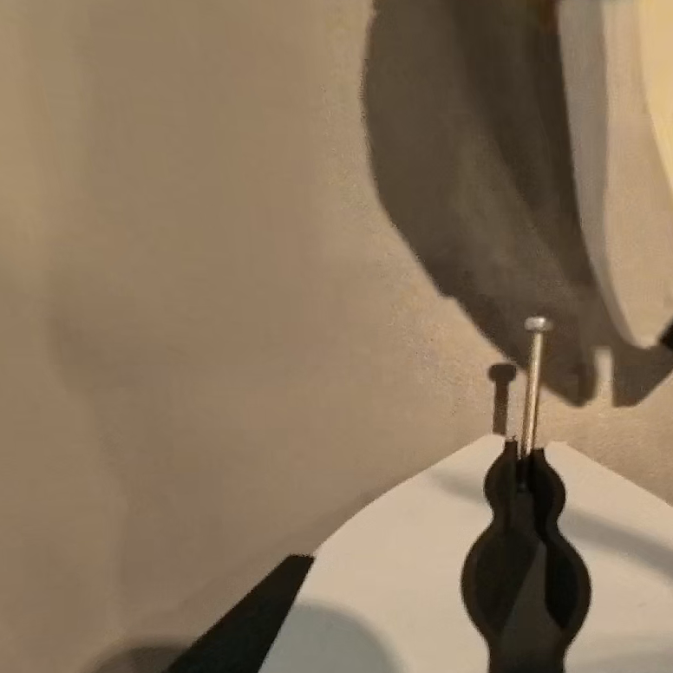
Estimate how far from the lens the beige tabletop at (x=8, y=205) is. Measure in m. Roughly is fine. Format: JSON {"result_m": 0.16}
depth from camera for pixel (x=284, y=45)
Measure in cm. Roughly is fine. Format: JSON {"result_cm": 16}
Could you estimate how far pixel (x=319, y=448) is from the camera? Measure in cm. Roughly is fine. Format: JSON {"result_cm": 15}
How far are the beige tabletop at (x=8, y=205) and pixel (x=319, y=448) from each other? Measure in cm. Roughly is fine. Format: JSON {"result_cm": 7}
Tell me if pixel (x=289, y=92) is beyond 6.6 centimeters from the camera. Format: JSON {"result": true}
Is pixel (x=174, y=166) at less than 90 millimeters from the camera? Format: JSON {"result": false}
